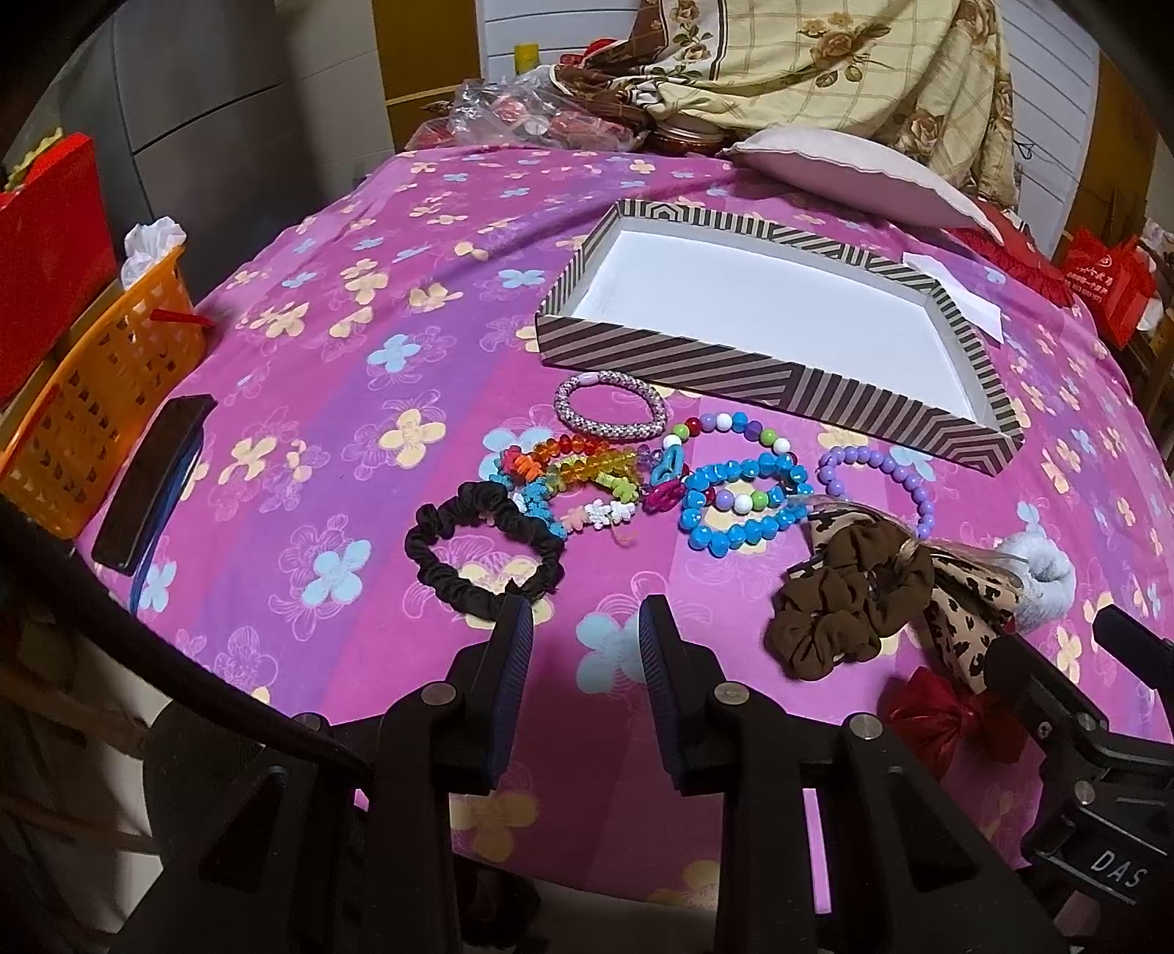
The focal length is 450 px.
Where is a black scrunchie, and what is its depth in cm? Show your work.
Location: (475, 501)
Edges: (439, 599), (519, 512)
Apparent span = sqrt((519 - 439)**2 + (599 - 512)**2) = 118 px
True span ~ 5.2 cm
Depth = focal length * true span / apparent span = 450 * 5.2 / 118 = 19.8 cm
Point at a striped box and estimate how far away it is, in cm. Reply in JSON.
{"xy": [569, 343], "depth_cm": 25.3}
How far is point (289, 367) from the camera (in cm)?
28.4
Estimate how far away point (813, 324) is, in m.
0.30
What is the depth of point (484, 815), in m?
0.14
